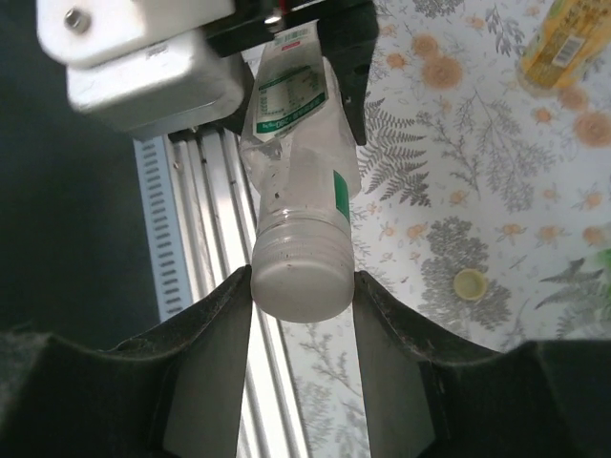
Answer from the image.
Question: With the white cap seen at column 298, row 277 as reference, answer right or left: where is the pale yellow-green cap seen at column 469, row 283 in the image?
Answer: right

Question: do the fingertips overshoot the pale yellow-green cap seen at column 469, row 283 when the gripper goes 30 cm forward?
Answer: yes

Question: How does the white cap seen at column 298, row 277 compare with the pale yellow-green cap seen at column 469, row 283 in distance from the camera? Answer farther or closer.
Answer: closer

